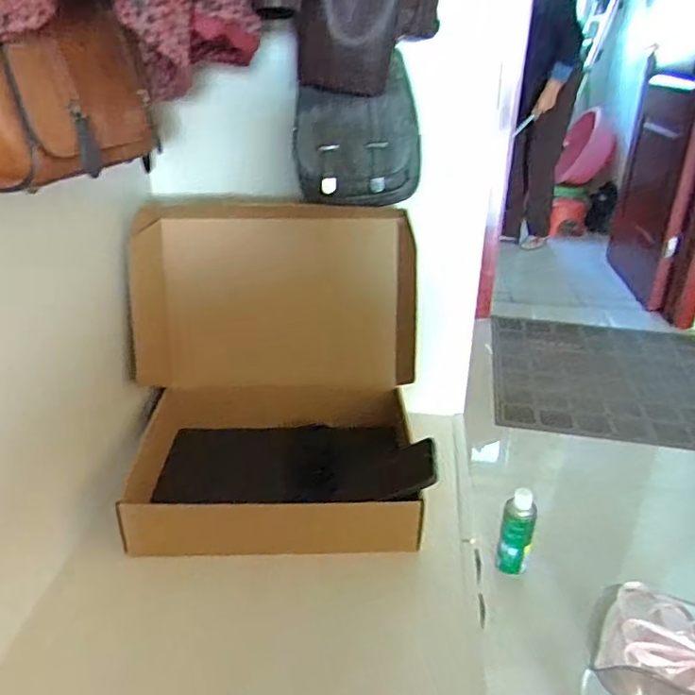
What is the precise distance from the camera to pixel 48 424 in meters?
0.73

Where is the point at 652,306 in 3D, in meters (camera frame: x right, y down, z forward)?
(1.288, -0.174, 2.533)

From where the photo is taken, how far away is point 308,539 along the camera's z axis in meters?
0.74

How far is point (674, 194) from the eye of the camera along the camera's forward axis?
7.677 feet

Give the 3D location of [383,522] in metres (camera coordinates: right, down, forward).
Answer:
(0.044, 0.212, 0.724)

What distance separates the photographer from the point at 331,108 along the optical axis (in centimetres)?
71.2

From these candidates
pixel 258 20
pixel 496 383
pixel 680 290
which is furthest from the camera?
pixel 680 290

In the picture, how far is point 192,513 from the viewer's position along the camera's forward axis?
73.5cm

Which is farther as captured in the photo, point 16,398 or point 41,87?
point 16,398

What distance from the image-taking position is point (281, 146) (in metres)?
0.85

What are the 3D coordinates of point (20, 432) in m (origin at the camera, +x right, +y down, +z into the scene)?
(-0.379, 0.098, 0.693)

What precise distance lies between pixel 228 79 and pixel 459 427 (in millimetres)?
621

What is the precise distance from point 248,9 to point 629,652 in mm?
948

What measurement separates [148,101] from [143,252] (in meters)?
0.29

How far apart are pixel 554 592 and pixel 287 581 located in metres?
0.73

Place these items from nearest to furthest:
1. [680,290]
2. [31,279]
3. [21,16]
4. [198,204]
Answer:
[21,16] < [31,279] < [198,204] < [680,290]

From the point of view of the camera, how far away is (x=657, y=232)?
2527 mm

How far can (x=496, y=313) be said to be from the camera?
2.43 metres

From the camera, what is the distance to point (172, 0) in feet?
1.61

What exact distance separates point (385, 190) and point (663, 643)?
2.472 feet

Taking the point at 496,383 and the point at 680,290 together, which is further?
the point at 680,290

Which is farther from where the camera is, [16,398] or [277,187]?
[277,187]

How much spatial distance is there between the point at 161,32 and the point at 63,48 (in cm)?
7.8
